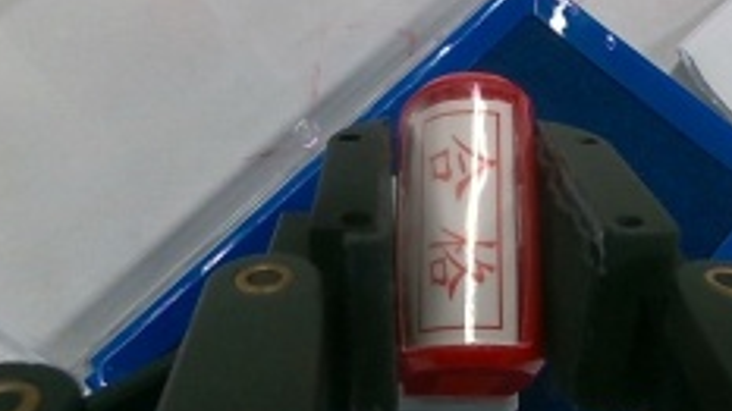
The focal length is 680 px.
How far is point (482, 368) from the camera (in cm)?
9.9
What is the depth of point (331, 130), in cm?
16.2
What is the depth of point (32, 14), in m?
0.169
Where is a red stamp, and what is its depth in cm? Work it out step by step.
Pixel: (466, 236)
Edges: (469, 73), (469, 403)
Apparent span = 403 - 73 = 330 px
Actual span ≈ 5.2 cm
Depth = focal length × actual span / apparent span = 680 × 5.2 / 330 = 10.7 cm
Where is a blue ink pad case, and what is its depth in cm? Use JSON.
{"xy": [673, 164], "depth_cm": 14.8}
